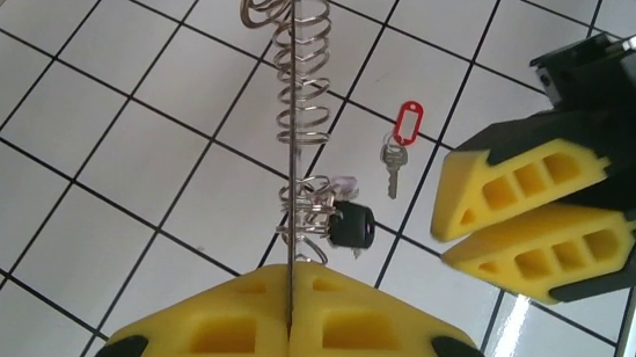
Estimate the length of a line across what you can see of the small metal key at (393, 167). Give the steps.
Physical size: about 5.2 cm
Opposite edges: (393, 145), (393, 198)
Size in pixels = 198 - 145 = 53 px
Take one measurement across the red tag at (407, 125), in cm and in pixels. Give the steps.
Physical size: about 4.8 cm
Opposite edges: (402, 145), (414, 101)
Size in pixels = sqrt((414 - 402)^2 + (145 - 101)^2) = 46 px
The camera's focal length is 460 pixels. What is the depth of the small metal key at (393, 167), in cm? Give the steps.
Depth = focal length * physical size / size in pixels = 460 * 5.2 / 53 = 45.1 cm
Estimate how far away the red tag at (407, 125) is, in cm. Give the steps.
Depth = focal length * physical size / size in pixels = 460 * 4.8 / 46 = 48.0 cm
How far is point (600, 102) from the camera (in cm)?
17.2
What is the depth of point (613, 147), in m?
0.161
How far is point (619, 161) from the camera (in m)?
0.161
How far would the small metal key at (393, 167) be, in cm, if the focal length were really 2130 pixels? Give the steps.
Depth = focal length * physical size / size in pixels = 2130 * 5.2 / 53 = 209.0 cm
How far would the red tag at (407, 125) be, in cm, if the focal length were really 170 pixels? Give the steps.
Depth = focal length * physical size / size in pixels = 170 * 4.8 / 46 = 17.7 cm
